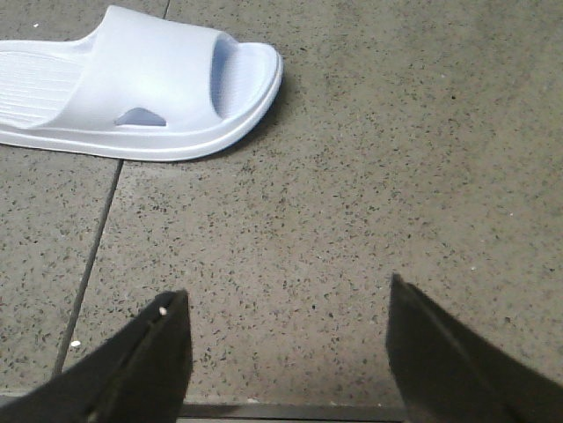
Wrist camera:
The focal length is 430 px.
Relative to the camera, point x=361, y=70 is deeper than point x=282, y=328 by twelve centimetres.
From the look of it, point x=377, y=159 is twenty-nine centimetres from the camera.
Compared with point x=551, y=280, point x=376, y=127 is farther from the lens by seven centimetres.
The z-distance from the camera to point x=495, y=58 is thirty-five centimetres.
Seen from the camera, point x=200, y=18 lies at a depth of thirty-nine centimetres.
As the crow flies, point x=495, y=58 to point x=376, y=127 is thirteen centimetres.
